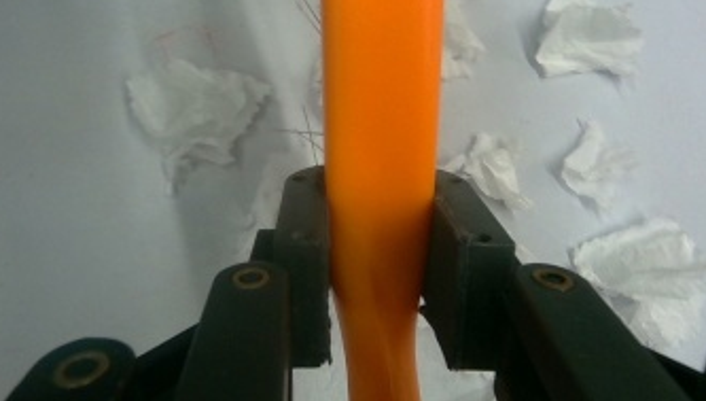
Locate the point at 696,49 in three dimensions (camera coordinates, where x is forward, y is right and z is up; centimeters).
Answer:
(28.0, 20.5, 9.0)

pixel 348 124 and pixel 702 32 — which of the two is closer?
pixel 348 124

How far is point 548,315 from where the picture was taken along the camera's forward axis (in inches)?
2.53

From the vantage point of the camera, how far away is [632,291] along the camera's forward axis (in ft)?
0.72

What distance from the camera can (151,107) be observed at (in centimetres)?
19.9

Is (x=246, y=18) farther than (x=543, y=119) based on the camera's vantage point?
No

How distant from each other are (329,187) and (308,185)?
0.034ft

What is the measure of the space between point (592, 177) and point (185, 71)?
0.21 metres

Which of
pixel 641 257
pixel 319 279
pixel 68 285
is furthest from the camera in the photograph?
pixel 641 257

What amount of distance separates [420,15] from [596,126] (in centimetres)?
21.0

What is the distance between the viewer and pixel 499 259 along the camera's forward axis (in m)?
0.08

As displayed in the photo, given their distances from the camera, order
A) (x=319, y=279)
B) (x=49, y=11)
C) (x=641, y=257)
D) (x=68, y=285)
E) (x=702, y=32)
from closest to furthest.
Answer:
(x=319, y=279) < (x=68, y=285) < (x=49, y=11) < (x=641, y=257) < (x=702, y=32)

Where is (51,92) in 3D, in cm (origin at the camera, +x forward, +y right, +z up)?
(19.2, -13.1, 4.7)

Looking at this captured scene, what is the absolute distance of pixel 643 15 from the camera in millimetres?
278

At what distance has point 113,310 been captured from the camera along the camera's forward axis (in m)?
0.18

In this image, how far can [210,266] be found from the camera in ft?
0.62

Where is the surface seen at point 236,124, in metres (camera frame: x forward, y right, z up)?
(0.205, -0.053, 0.035)

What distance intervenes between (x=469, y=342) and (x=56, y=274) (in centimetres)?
16.6

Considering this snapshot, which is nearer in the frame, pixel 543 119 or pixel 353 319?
pixel 353 319

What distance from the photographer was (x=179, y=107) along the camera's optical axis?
202 mm

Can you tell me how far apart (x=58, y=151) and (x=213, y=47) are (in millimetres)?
82

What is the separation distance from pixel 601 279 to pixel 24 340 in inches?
9.64

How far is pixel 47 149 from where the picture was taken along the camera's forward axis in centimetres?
18.6
